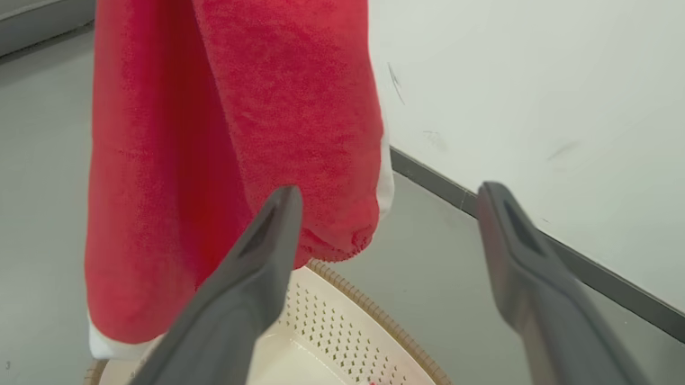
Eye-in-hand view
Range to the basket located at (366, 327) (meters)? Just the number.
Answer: 0.448
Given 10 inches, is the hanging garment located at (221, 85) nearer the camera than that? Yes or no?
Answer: yes
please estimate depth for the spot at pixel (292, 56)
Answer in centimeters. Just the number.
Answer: 15.2
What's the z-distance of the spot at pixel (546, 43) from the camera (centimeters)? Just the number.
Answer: 47.4
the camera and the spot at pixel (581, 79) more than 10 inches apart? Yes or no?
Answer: yes
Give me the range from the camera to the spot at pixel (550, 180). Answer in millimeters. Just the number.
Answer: 560
